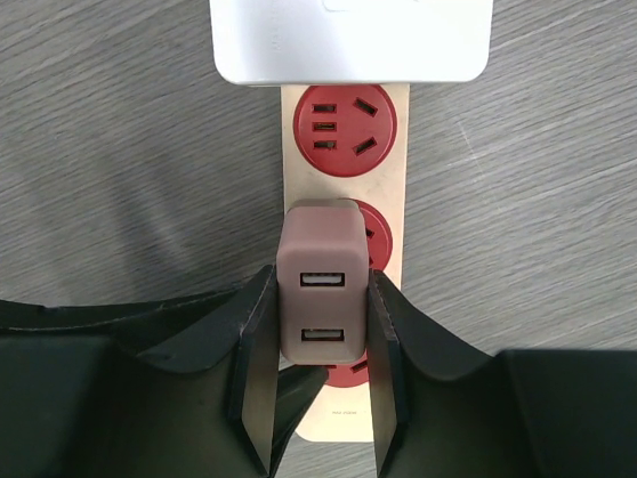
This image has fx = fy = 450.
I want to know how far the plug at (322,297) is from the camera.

Maybe 12.6 cm.

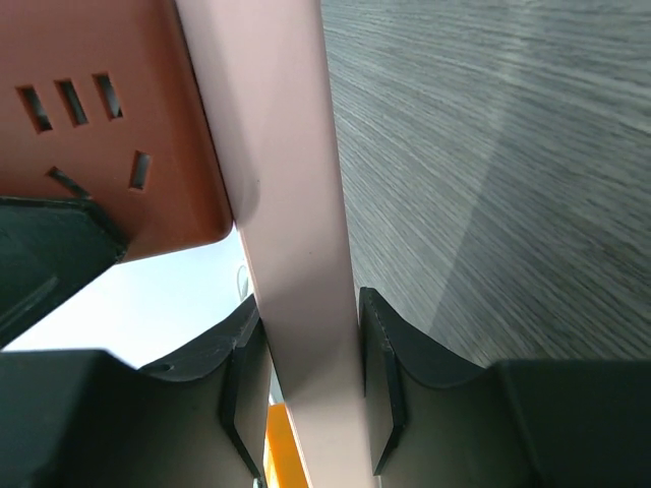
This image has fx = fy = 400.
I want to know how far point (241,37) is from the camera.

Maybe 8.0 cm.

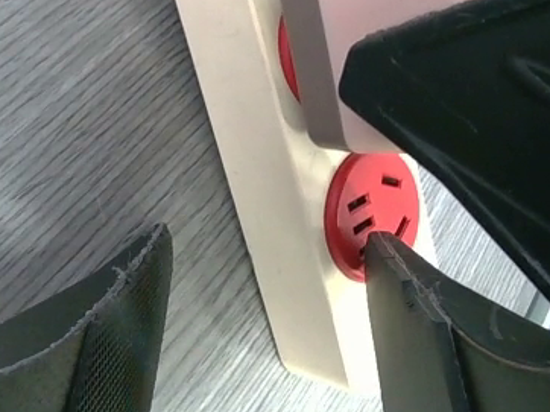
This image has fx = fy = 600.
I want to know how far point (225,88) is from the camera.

Maybe 14.6 cm.

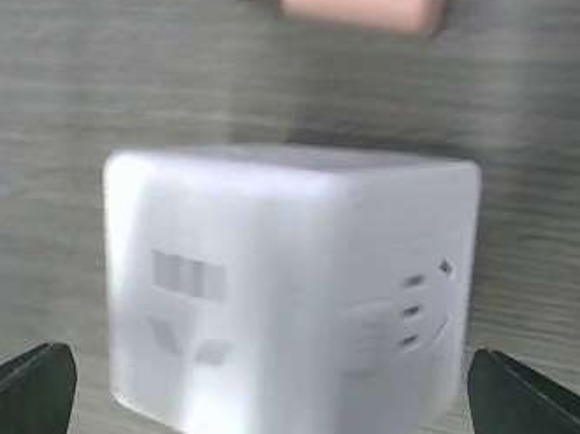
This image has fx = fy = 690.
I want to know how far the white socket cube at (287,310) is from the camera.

Maybe 12.1 cm.

